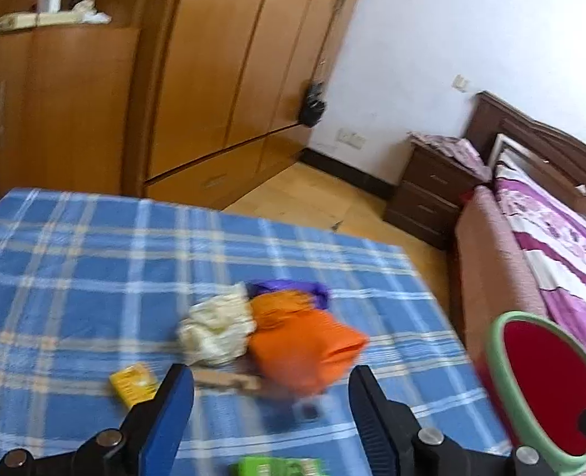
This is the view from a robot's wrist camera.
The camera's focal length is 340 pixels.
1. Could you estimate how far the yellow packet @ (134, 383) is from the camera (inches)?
7.4 inches, roughly.
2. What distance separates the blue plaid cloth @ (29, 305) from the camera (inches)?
Depth: 8.6 inches.
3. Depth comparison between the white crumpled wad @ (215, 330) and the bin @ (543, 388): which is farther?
Farther: the bin
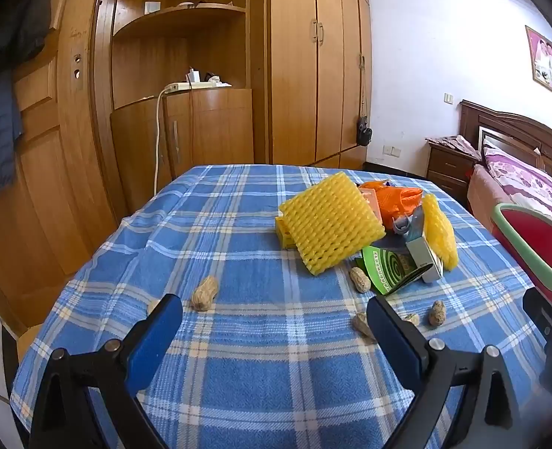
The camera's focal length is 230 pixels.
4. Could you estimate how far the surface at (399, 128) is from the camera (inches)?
72.3 inches, roughly.
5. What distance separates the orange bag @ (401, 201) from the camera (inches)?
Depth: 8.8 inches.
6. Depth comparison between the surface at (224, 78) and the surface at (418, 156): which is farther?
Farther: the surface at (418, 156)
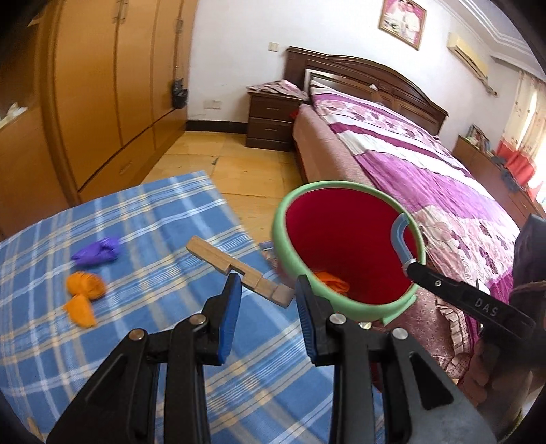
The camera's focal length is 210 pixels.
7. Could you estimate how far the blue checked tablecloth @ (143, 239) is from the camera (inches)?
9.8 inches, roughly.
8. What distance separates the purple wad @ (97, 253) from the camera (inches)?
Depth: 7.6 inches.
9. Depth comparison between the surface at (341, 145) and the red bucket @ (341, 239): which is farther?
Farther: the surface at (341, 145)
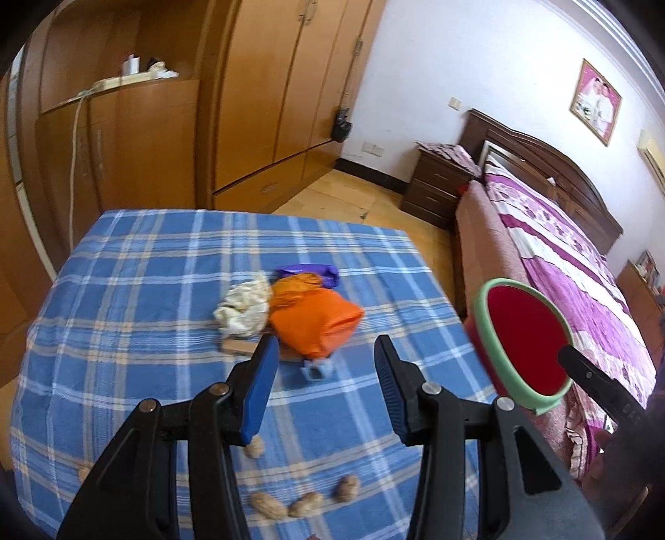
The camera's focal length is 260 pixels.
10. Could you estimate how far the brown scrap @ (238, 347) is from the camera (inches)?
8.6 inches, roughly.
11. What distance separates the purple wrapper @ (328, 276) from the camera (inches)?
Depth: 11.7 inches.
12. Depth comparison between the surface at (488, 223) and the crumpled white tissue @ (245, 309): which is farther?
Farther: the surface at (488, 223)
